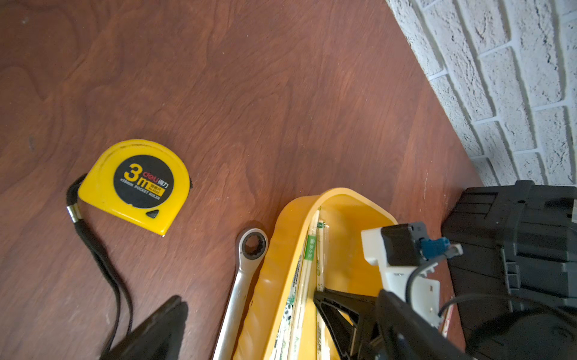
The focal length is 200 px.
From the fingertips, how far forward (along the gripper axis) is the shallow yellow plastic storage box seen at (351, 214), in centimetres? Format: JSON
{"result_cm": 14.7}

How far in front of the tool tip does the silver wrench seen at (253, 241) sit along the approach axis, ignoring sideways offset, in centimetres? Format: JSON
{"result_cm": 9.8}

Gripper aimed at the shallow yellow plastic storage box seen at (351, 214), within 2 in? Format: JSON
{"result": false}

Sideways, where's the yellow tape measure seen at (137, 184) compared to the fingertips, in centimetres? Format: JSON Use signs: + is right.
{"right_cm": -10.0}

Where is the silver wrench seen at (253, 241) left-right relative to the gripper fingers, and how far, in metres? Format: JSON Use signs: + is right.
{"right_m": -0.033}

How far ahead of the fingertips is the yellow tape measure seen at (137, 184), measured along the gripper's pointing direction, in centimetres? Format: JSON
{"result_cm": 5.9}

